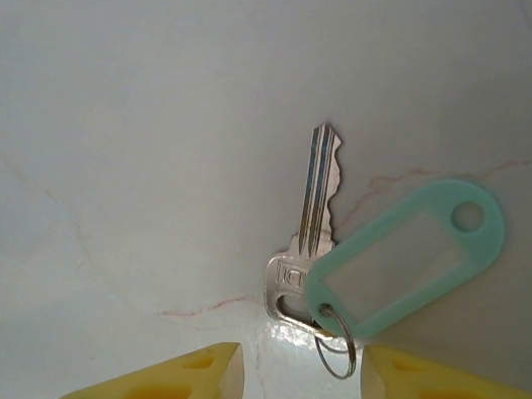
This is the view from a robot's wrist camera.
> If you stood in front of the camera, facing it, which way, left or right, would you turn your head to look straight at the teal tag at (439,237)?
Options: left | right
left
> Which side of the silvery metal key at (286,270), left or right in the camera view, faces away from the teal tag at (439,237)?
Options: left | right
left
